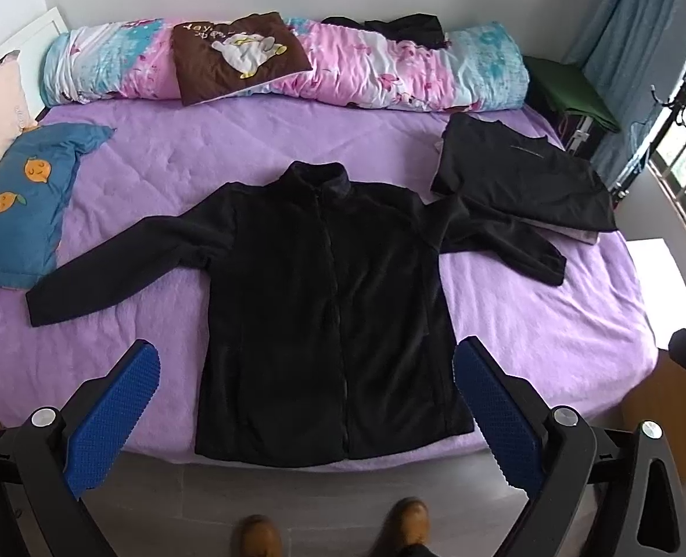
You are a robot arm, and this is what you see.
Give me the depth of the spot at (x=53, y=362). No need to be exact. 55 centimetres
how far away is the spot at (x=397, y=235) from the camera in this shot
No need to be exact. 82 centimetres
Taking depth into account, what's the distance between the spot at (x=218, y=138) and the spot at (x=397, y=235)? No need to be exact. 59 centimetres
Please determine how far apart the spot at (x=292, y=473) and the spot at (x=53, y=362) are. No need to be exact. 70 centimetres
I'm checking: the spot at (x=218, y=138) further than 200 centimetres from the camera? Yes or no? No
